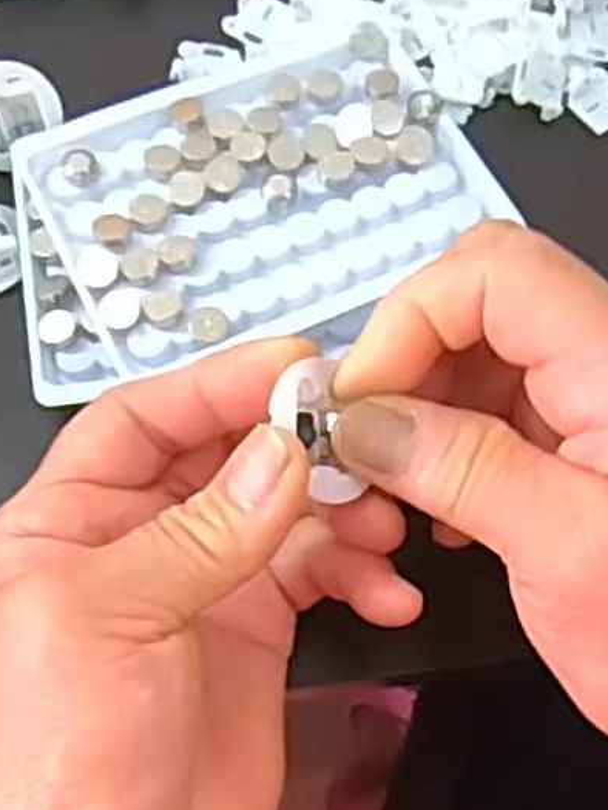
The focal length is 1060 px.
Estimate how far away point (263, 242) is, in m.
0.32
